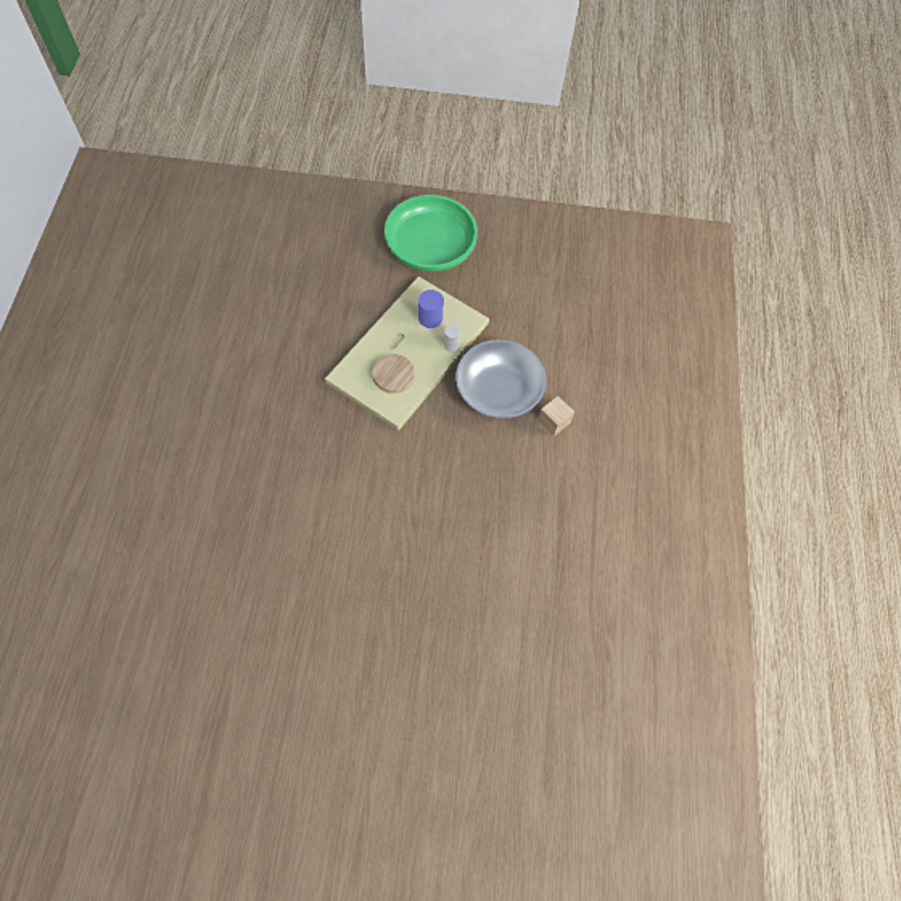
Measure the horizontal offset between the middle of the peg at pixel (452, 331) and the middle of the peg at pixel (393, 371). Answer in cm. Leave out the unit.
8.8

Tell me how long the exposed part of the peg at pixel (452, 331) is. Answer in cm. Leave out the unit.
3.2

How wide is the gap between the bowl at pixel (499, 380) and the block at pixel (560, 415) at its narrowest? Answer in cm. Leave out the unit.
0.8

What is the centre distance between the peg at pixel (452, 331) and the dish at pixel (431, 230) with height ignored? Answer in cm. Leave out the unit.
18.2

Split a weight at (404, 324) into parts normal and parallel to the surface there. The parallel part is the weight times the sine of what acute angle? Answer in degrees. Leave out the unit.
0

